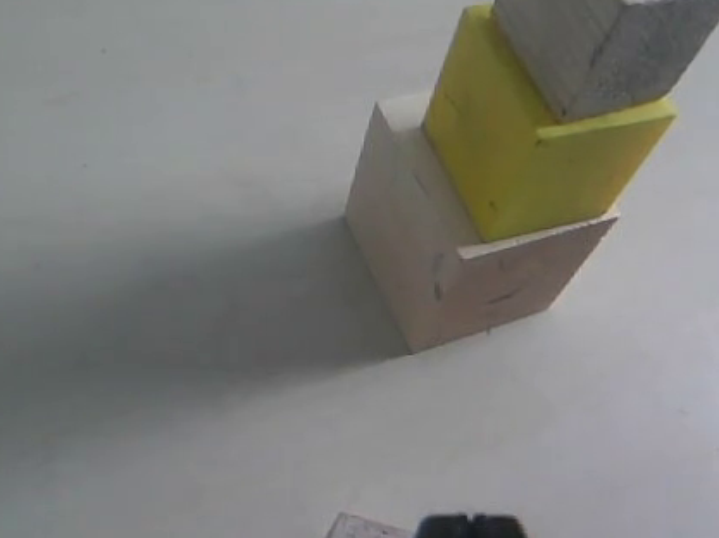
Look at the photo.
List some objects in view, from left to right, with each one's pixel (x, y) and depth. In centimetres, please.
beige wooden block: [430, 262]; 34.4 cm
yellow block: [516, 169]; 29.4 cm

